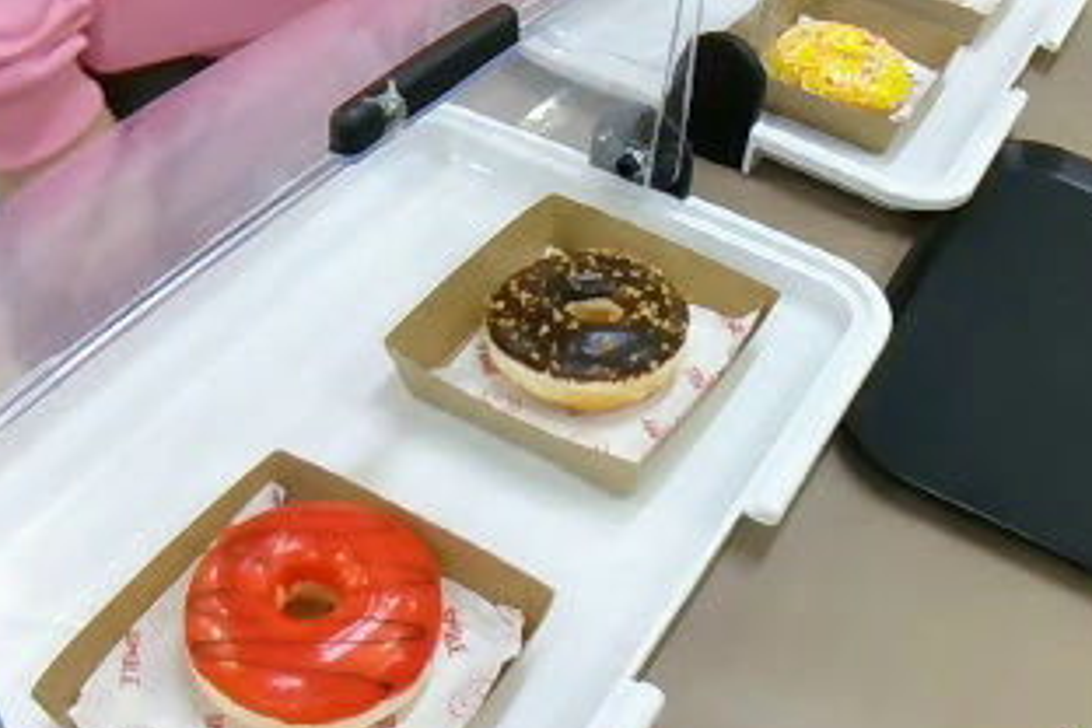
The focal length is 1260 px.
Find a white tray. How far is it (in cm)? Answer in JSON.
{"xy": [267, 355], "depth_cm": 55.8}
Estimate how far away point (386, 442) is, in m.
0.530
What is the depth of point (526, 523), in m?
0.510
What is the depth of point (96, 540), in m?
0.472
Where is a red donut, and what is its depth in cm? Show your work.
Position in the image: (313, 600)
Endpoints: (187, 617), (439, 617)
Size in the image = 439 - 187 = 252 px
Physical size ≈ 8.9 cm
Distance from the camera = focal length · physical size / size in the image = 1260 · 8.9 / 252 = 44.5 cm
